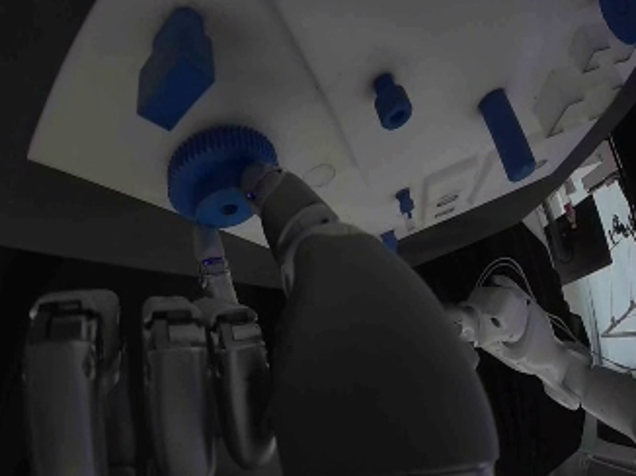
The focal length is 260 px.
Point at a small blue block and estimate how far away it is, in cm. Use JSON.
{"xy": [180, 67], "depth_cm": 5.5}
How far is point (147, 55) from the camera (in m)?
0.07
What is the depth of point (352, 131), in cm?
11.6
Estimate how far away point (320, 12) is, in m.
0.06
